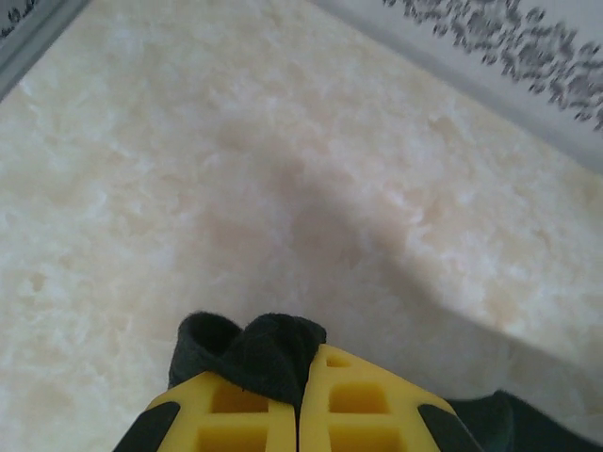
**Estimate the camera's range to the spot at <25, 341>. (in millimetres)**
Approx. 268 millimeters

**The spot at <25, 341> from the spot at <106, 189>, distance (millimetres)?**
Approx. 128 millimeters

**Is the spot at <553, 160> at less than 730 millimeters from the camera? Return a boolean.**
True

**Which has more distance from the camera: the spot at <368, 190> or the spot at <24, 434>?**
The spot at <368, 190>

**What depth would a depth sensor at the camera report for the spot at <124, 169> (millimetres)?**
Approx. 313 millimeters

